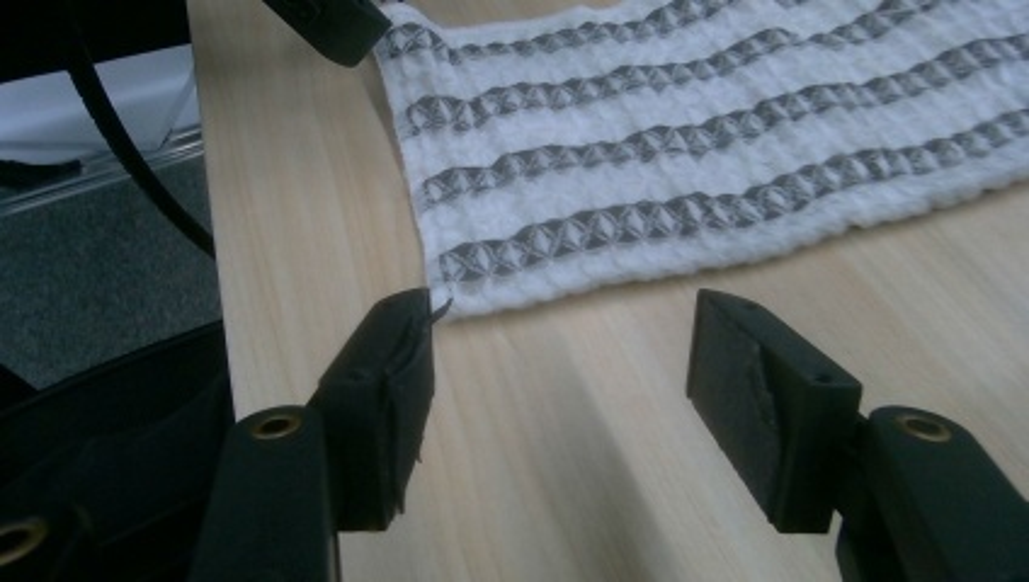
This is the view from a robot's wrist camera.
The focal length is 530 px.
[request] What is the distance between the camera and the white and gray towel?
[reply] About 0.19 m from the camera.
